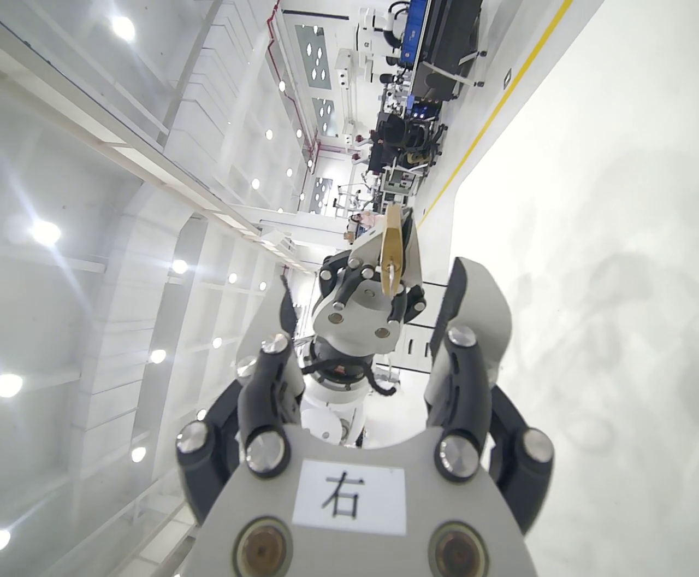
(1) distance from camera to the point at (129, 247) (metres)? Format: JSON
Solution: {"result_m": 3.312}
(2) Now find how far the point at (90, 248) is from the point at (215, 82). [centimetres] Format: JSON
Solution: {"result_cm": 328.1}
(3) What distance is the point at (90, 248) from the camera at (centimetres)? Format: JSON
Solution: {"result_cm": 301.2}
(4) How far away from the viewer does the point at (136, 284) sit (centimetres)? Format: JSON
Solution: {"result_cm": 347.7}
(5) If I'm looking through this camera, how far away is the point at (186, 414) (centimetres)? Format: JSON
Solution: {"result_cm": 451.8}
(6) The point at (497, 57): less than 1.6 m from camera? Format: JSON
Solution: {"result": false}
